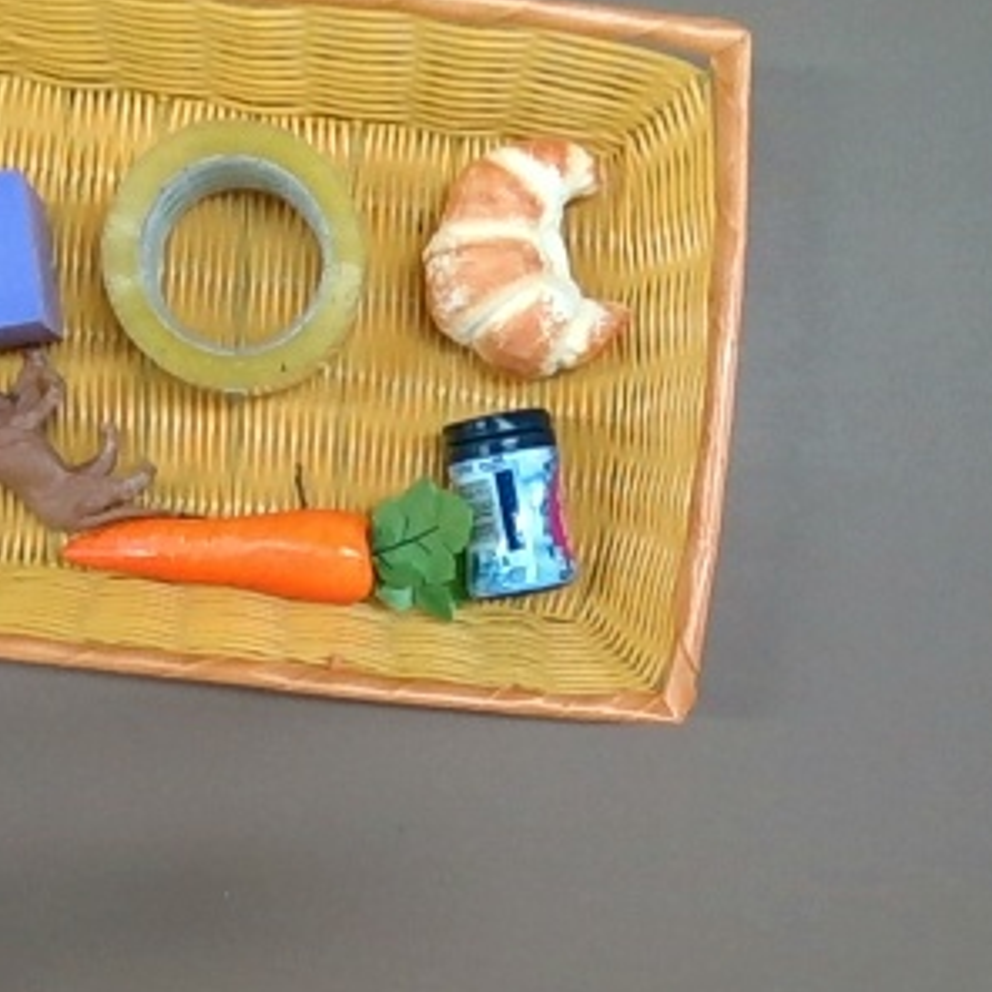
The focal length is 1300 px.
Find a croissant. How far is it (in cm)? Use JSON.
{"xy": [504, 293], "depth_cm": 55.0}
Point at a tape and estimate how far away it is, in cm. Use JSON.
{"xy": [206, 159], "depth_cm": 55.2}
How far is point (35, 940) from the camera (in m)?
0.629
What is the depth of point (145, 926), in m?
0.628
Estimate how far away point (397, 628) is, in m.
0.588
